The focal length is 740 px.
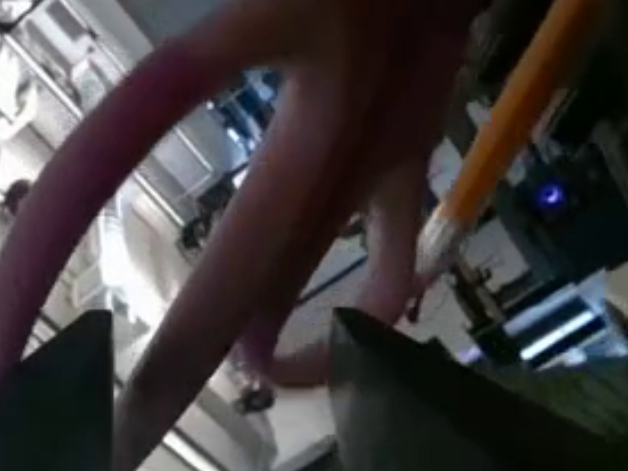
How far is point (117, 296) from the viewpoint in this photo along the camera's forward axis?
4135 millimetres

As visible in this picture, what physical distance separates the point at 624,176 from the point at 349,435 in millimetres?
385

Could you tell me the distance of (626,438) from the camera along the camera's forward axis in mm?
369

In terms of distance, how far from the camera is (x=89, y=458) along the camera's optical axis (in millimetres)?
82

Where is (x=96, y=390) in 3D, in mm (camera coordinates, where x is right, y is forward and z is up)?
(-26, 85, -18)

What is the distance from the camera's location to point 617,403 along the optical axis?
0.372 metres

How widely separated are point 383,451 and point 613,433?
31.2 cm

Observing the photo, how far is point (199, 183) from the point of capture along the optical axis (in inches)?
208.39

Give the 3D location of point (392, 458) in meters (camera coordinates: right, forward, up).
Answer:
(0.008, 0.087, -0.025)

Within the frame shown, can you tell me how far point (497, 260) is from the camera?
12.546 feet

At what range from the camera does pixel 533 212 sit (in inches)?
130.17

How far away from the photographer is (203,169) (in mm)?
5292

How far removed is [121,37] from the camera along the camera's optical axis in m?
4.190

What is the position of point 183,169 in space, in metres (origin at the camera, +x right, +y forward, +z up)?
(-0.944, 5.227, 0.474)

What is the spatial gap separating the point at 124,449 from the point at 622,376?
32.8 cm
